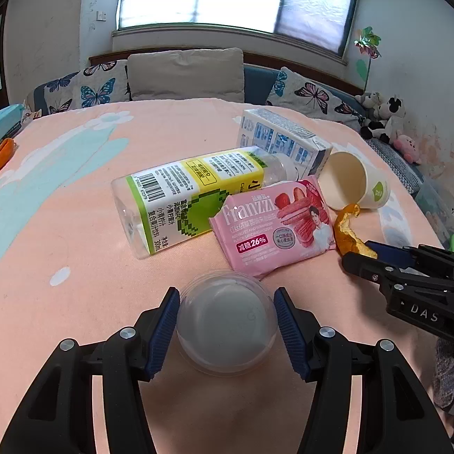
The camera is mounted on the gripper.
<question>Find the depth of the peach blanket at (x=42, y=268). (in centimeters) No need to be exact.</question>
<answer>That's 14 cm.</answer>
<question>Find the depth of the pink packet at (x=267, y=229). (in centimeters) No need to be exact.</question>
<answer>That's 15 cm.</answer>
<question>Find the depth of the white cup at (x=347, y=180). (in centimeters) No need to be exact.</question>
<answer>That's 22 cm.</answer>
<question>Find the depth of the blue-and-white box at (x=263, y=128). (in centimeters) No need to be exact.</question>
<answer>That's 22 cm.</answer>
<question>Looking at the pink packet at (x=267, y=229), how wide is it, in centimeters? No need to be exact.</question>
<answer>The pink packet at (x=267, y=229): about 6 cm.</answer>
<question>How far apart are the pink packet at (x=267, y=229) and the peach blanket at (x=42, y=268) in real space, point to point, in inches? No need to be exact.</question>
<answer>About 8 in apart.</answer>
